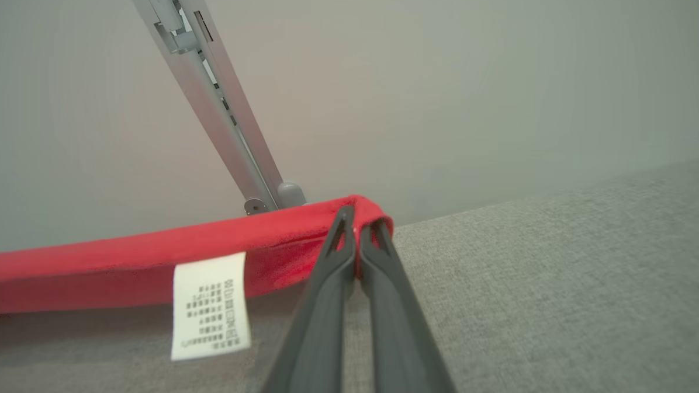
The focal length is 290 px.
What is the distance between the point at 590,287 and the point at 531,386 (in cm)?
5.8

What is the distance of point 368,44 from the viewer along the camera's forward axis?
372 millimetres

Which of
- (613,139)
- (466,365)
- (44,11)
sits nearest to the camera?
(466,365)

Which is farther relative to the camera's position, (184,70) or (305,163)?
(305,163)

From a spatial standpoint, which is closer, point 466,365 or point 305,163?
point 466,365

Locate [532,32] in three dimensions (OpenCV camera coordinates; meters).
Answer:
(0.246, -0.221, 0.375)

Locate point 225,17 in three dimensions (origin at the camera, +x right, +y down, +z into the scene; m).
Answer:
(-0.154, -0.222, 0.343)

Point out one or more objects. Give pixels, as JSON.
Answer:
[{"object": "red garment", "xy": [150, 263]}]

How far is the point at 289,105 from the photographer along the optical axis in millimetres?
410

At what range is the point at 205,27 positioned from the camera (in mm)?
347

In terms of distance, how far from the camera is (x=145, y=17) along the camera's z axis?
32.8 centimetres

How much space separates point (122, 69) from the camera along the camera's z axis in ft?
1.169

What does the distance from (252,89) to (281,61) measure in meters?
0.057

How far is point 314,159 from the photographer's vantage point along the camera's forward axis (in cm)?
46.2

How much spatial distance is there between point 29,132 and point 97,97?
13.0 centimetres

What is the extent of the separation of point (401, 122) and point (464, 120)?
9.9 centimetres

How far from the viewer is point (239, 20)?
347 mm

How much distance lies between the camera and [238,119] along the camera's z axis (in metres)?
0.414
